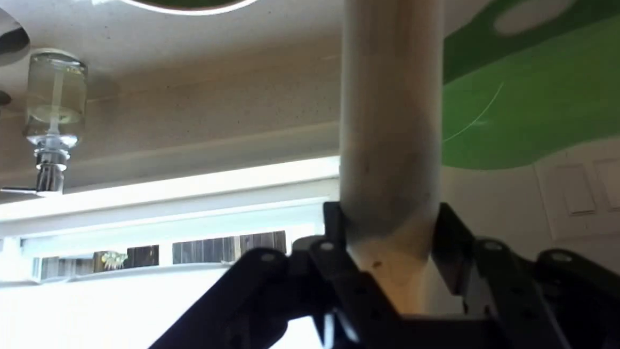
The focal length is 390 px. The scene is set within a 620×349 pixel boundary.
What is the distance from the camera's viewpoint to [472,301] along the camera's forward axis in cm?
11.5

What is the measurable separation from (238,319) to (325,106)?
510mm

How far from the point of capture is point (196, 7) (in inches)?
14.34

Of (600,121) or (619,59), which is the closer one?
(619,59)

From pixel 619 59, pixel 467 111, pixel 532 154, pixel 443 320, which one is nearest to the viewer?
pixel 443 320

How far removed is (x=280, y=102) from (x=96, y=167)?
12.57 inches

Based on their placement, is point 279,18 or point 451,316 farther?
point 279,18

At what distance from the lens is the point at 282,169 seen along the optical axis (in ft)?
1.923

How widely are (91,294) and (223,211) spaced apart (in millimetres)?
256

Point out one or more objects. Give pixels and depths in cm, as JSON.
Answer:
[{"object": "roller", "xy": [392, 105], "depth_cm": 13.5}]

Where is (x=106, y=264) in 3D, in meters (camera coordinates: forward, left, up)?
(0.736, 0.382, -0.170)

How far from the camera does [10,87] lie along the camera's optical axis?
0.609 m

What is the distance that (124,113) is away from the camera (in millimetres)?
652

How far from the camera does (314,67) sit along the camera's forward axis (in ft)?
1.974

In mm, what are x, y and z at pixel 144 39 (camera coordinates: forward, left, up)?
(536, 225, 183)

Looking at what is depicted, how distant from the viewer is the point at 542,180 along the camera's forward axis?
1.676ft

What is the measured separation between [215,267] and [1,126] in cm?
45.5

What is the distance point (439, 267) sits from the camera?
0.151m
